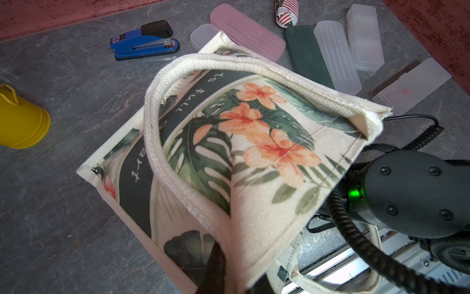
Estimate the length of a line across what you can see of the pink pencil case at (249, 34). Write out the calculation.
True span ≈ 22.2 cm
Edge pixels: (212, 10), (281, 55)
Span in the image = √((281 - 212)² + (55 - 10)²) = 82 px
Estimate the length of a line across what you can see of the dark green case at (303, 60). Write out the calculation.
True span ≈ 8.0 cm
Edge pixels: (292, 65), (321, 54)
Span in the image = √((321 - 292)² + (65 - 54)²) = 31 px
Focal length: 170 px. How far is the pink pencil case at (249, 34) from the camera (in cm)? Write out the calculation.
Distance from the camera = focal length × true span / span in the image = 170 × 22.2 / 82 = 46.0 cm
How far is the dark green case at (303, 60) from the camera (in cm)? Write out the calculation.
Distance from the camera = focal length × true span / span in the image = 170 × 8.0 / 31 = 43.9 cm
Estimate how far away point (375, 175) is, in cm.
13.0
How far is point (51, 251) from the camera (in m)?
0.287
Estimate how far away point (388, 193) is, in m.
0.123
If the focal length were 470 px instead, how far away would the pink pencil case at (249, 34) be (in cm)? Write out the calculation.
Distance from the camera = focal length × true span / span in the image = 470 × 22.2 / 82 = 127.2 cm
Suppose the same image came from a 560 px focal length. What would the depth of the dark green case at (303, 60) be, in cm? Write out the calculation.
Distance from the camera = focal length × true span / span in the image = 560 × 8.0 / 31 = 144.5 cm
